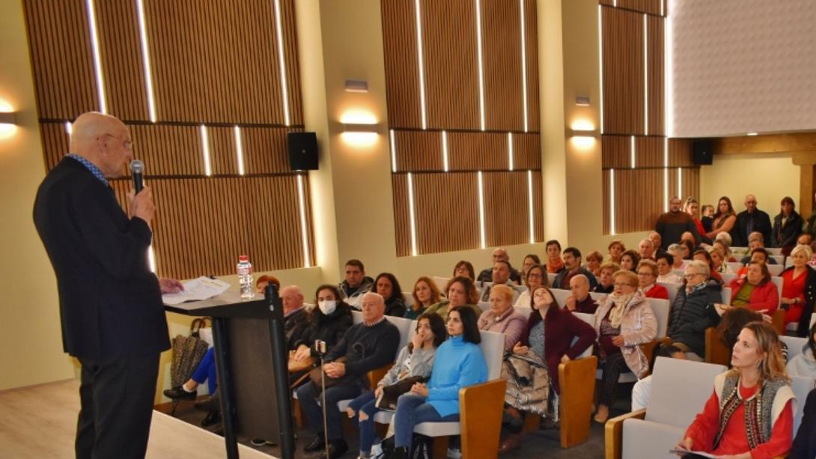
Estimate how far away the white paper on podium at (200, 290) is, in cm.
278.1
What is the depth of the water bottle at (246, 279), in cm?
307.8
